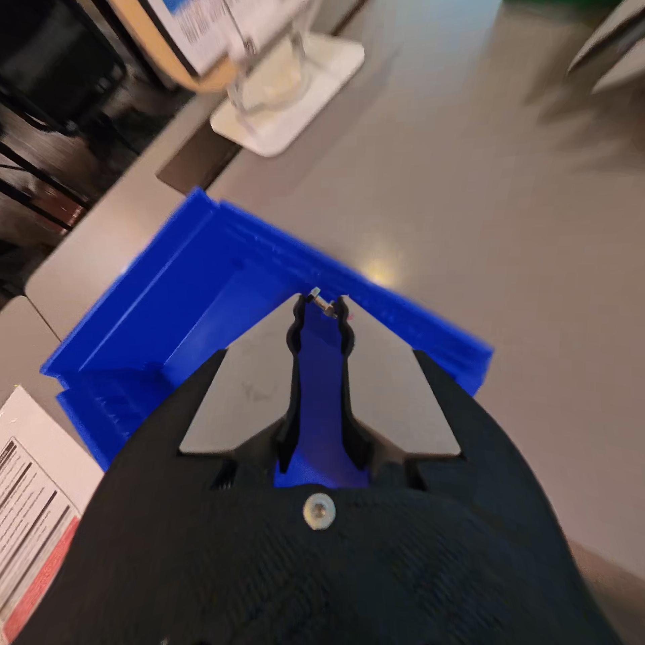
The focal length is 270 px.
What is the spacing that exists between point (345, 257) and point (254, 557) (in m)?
0.295

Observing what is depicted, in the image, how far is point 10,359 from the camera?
391mm

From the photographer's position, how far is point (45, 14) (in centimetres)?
111.1

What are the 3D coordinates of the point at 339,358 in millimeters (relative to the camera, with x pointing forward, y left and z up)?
(277, -17, -37)

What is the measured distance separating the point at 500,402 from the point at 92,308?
0.367 metres

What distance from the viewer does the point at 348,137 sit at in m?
0.367

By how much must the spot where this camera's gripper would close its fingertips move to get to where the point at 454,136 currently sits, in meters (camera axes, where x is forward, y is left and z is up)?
(0.174, -0.160, 0.210)

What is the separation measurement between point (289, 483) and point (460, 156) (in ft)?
1.315

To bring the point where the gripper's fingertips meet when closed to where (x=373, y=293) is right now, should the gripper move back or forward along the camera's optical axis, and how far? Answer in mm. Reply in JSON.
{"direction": "forward", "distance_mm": 39}

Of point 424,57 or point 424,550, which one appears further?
point 424,57

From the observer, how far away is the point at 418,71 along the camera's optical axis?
37.2cm

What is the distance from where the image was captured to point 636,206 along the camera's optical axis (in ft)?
0.838

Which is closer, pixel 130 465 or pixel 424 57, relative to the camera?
pixel 130 465

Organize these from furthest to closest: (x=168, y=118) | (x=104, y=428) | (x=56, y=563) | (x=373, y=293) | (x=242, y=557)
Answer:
(x=168, y=118) > (x=56, y=563) > (x=104, y=428) > (x=373, y=293) > (x=242, y=557)

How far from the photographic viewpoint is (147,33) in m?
0.229

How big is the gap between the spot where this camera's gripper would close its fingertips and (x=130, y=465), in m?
0.112

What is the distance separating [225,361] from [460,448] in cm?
7.2

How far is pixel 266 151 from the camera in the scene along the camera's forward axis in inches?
15.38

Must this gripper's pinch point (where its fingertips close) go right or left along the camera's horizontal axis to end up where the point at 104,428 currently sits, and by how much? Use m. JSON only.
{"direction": "left", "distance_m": 0.174}

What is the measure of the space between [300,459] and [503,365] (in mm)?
205

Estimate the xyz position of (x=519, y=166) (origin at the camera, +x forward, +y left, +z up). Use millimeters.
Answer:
(295, -215, 170)

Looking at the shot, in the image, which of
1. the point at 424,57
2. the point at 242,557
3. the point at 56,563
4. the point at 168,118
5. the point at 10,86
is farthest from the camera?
the point at 168,118

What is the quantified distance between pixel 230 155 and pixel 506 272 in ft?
1.343

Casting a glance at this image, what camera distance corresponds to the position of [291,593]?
0.134 feet

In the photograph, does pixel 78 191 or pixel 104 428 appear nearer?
pixel 104 428

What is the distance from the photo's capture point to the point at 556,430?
220 mm

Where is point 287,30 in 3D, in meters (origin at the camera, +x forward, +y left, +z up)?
(0.473, 0.061, 0.511)
